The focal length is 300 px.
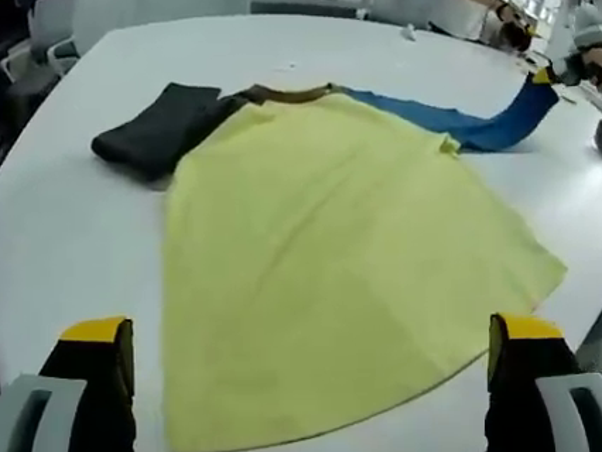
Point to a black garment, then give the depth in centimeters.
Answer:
(160, 129), 28.1 centimeters

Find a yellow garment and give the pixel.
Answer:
(331, 259)

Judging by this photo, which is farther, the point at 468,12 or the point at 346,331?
the point at 468,12

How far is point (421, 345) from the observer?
18.3 centimetres

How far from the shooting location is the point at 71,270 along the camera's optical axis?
18.8cm

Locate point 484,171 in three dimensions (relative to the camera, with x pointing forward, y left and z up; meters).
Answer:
(0.337, -0.241, 0.065)

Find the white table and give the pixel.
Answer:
(48, 245)

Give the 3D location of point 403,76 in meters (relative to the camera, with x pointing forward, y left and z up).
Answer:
(0.540, -0.214, 0.305)

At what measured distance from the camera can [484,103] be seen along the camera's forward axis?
1.705 ft

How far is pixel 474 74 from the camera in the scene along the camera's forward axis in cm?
68.4

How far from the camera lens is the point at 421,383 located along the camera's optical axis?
0.539 feet

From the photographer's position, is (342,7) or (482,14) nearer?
(482,14)

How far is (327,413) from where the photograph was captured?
15.1cm

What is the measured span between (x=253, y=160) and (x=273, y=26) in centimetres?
68.6

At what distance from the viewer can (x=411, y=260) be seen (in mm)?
232

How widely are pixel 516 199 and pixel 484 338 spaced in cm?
21.3

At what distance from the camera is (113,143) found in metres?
0.257

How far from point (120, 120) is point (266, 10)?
214.3 cm

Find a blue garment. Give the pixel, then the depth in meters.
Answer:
(458, 120), 0.429 meters

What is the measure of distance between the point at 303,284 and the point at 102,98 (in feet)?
1.414

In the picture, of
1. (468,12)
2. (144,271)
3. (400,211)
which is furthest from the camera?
(468,12)
